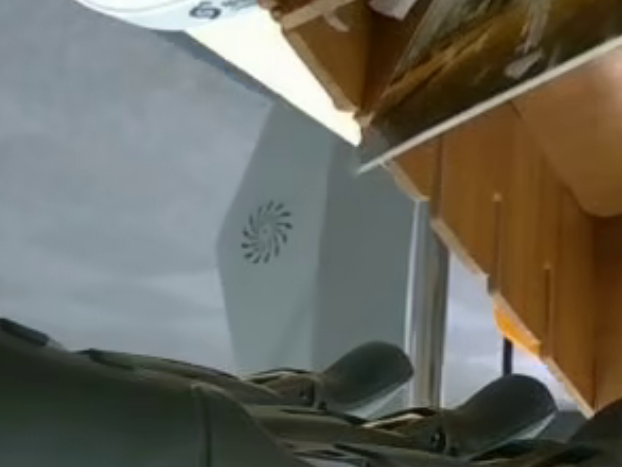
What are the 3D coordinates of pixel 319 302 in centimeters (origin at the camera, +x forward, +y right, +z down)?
(118.2, 1.6, 8.7)

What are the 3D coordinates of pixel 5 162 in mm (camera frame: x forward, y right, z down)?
(2574, -783, -190)

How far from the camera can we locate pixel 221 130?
219.5cm

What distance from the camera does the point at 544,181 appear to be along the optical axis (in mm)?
223

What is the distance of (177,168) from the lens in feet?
8.065

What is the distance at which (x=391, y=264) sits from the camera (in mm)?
1281

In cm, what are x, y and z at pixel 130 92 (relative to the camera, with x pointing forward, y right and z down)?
(209.4, -38.2, -31.1)

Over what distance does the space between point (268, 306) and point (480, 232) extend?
1029 mm

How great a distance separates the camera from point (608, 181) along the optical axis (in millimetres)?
225

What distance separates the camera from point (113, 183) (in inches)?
103.37

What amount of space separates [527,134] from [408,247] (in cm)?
109.5

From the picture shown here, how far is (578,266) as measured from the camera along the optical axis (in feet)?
0.752

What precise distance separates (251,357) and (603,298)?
1003mm

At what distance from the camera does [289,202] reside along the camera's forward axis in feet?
4.129

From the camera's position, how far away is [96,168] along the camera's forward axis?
8.311 ft

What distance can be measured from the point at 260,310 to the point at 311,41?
107.2 cm
